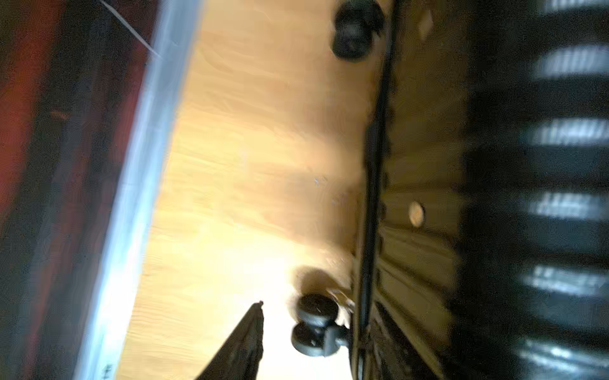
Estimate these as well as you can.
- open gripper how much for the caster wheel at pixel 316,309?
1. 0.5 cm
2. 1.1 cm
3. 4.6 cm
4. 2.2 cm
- 3
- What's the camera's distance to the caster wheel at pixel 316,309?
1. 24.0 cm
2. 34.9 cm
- 1
